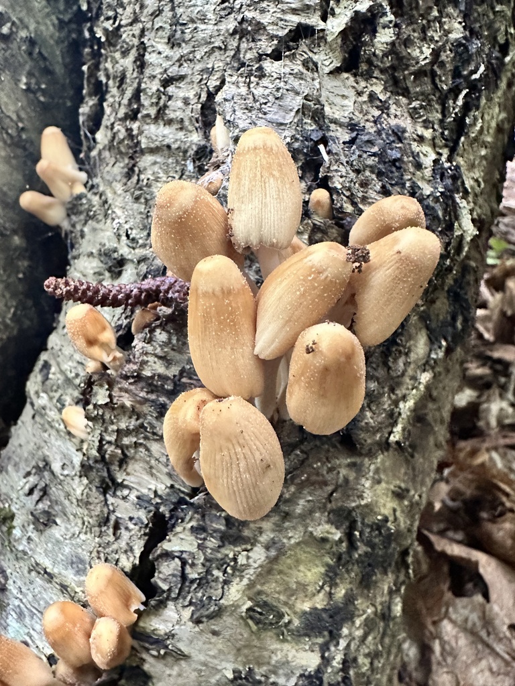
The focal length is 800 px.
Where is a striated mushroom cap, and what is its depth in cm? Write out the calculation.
Position in the image: (223, 329)
Opposite edges: (212, 256), (234, 394)
Apparent size = √((234 - 212)² + (394 - 256)²) = 140 px
Real size ≈ 2.6 cm
Depth = focal length × real size / apparent size = 800 × 2.6 / 140 = 14.9 cm
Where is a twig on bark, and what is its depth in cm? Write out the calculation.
Position in the image: (121, 291)
Opposite edges: (45, 289), (188, 294)
Apparent size = √((188 - 45)² + (294 - 289)²) = 143 px
Real size ≈ 3.1 cm
Depth = focal length × real size / apparent size = 800 × 3.1 / 143 = 17.3 cm
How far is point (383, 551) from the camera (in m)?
0.18
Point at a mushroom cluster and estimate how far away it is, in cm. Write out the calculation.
Position in the image: (277, 316)
Opposite edges: (225, 508), (283, 143)
Apparent size = √((283 - 225)² + (508 - 143)²) = 370 px
Real size ≈ 6.9 cm
Depth = focal length × real size / apparent size = 800 × 6.9 / 370 = 14.9 cm
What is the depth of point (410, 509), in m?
0.18
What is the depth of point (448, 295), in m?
0.19
